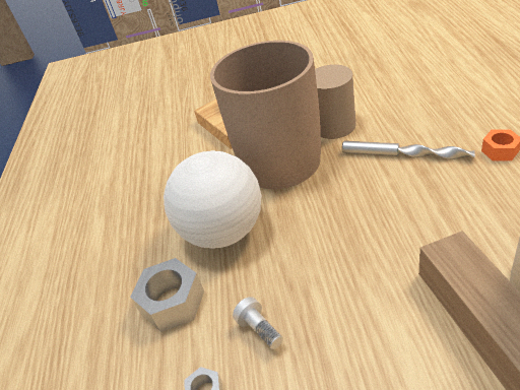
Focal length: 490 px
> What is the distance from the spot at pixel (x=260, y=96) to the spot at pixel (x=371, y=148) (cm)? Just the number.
9
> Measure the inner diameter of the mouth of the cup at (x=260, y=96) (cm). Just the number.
6
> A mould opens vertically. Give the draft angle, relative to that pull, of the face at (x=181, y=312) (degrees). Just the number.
0
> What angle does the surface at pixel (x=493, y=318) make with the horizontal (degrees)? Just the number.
0
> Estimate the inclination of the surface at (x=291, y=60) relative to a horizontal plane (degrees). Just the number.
90
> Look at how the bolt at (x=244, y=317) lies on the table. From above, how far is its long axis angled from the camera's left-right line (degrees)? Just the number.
52
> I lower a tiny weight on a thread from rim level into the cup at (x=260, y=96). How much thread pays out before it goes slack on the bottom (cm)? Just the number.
7
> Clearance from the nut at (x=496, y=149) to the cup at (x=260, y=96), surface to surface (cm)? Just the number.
10
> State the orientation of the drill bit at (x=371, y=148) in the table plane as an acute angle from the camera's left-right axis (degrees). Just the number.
19
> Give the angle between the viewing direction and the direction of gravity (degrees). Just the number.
48
